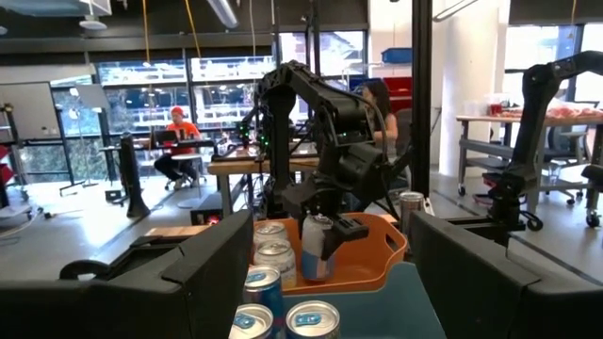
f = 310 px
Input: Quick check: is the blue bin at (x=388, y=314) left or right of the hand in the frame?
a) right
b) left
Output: a) right
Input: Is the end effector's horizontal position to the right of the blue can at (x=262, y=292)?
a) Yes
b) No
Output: a) Yes
